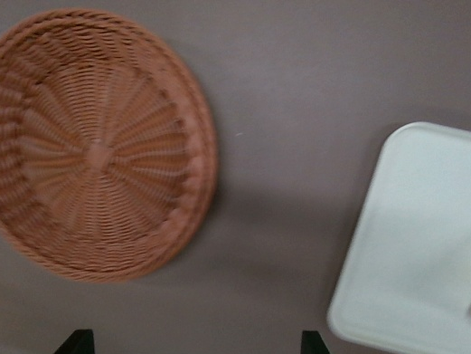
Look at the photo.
**Question:** The tray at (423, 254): left or right of the hand? Reply in plain English.
**Answer:** Pretty sure it's right.

**Question:** The basket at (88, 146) is the target. How far do I shift sideways and vertically to align? Reply in plain English.
**Answer:** Move 15.3 cm to the left and 9.9 cm up to align with the basket.

**Question:** How far forward of the tool tip is the basket, along the tool axis? Reply in plain English.
**Answer:** Roughly 27.8 cm ahead of the tips.

**Question:** If the hand keeps moving straight where it points, how far until the fingertips are level with the tray? Reply in plain English.
**Answer:** About 23.9 cm along the axis.

